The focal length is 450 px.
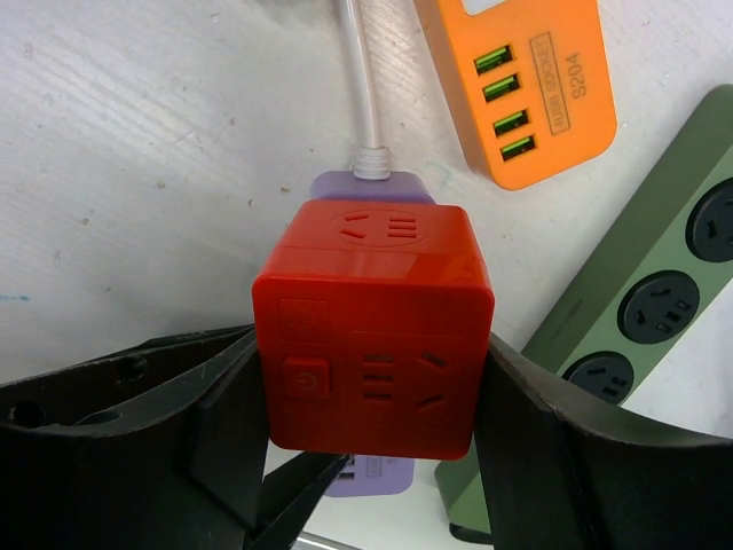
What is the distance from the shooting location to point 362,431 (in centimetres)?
12.7

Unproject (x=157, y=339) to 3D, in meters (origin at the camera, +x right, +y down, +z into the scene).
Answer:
(-0.095, 0.025, 0.195)

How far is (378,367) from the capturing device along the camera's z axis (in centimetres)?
11.7

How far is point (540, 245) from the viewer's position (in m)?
0.211

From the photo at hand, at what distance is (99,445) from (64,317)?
0.623 ft

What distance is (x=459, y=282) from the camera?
10.6cm

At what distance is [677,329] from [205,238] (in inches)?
8.44

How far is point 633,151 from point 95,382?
0.224 m

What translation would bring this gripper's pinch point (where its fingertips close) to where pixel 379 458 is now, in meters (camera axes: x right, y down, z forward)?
(0.003, 0.067, 0.066)

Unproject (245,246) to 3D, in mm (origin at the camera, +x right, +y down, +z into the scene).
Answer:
(-57, -15, 197)

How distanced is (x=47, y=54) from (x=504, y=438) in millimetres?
196

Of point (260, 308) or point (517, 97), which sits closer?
point (260, 308)

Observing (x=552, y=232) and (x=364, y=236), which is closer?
(x=364, y=236)

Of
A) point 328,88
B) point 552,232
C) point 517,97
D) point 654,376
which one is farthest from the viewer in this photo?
point 654,376

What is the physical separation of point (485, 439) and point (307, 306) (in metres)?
0.061

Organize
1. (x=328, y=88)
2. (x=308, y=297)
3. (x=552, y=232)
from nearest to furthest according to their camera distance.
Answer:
1. (x=308, y=297)
2. (x=328, y=88)
3. (x=552, y=232)

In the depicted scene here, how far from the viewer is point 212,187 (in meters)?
0.184

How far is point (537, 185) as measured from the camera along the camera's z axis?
0.650ft

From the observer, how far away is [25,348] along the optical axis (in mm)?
208

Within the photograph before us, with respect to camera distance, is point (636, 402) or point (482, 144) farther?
point (636, 402)

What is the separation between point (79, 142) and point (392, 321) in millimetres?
148

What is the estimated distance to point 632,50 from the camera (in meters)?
0.178

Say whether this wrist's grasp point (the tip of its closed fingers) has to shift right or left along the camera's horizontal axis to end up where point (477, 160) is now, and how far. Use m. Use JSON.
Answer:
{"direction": "right", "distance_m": 0.041}

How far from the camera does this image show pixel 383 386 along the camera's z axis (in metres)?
0.119

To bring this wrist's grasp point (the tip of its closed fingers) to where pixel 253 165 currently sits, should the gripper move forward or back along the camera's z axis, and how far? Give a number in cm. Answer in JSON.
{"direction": "forward", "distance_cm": 3.3}

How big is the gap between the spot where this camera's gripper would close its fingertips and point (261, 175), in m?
0.084

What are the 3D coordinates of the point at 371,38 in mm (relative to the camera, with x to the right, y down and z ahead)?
(-2, -91, 167)
